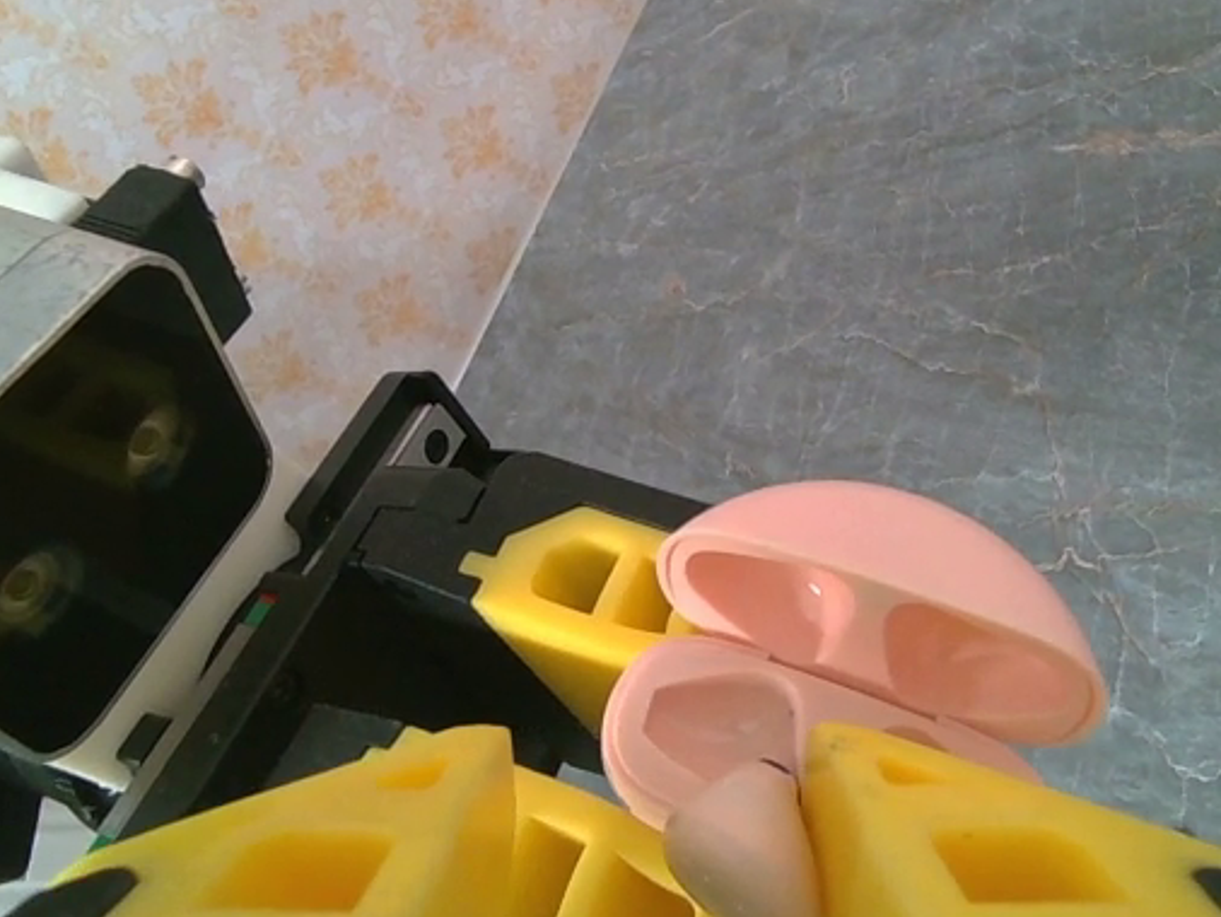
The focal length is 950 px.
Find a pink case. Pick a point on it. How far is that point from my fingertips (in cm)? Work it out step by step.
Where the fingertips would meet: pixel (660, 766), depth ≈ 9.3 cm
Pink case: pixel (843, 602), depth ≈ 10.0 cm
Ahead = object depth − fingertip depth = 10.0 − 9.3 = 0.7 cm
Right of the fingertips ≈ 2.0 cm
Down from the fingertips ≈ -1.5 cm
Straight-line distance = √(ahead² + right² + down²) = √(0.7² + 2.0² + (-1.5)²) = 2.6 cm
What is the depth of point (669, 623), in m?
0.121
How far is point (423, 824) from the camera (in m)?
0.070
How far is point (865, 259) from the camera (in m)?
0.439
